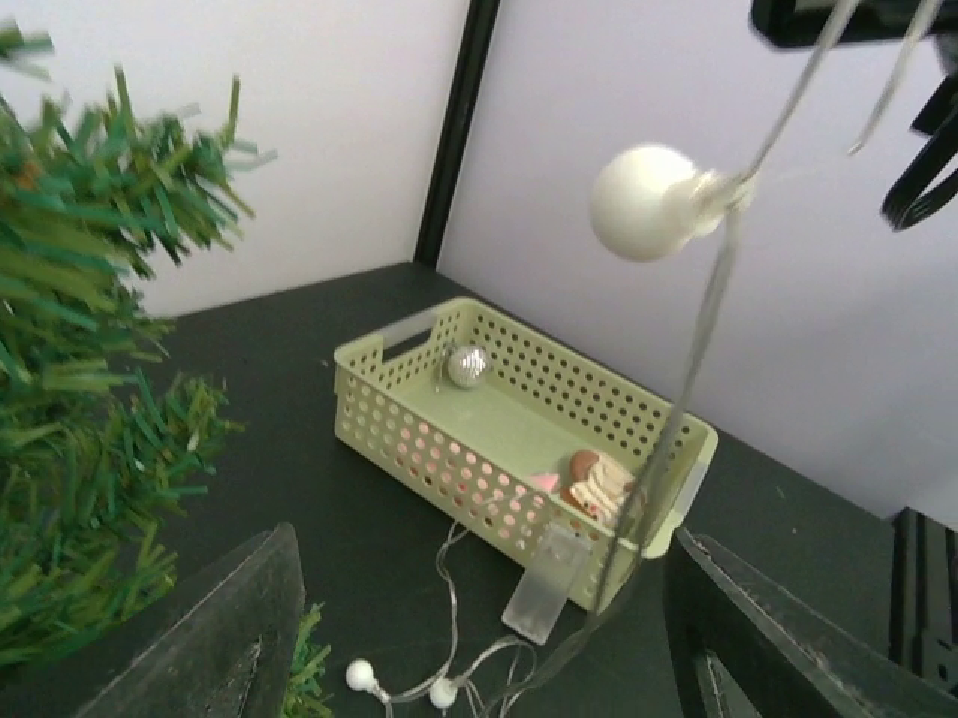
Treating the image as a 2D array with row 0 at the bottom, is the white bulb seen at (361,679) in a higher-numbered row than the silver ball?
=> no
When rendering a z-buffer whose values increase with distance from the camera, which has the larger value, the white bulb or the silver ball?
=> the silver ball
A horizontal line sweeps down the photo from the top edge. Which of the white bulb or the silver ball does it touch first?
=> the silver ball
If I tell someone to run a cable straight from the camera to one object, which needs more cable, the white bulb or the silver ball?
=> the silver ball
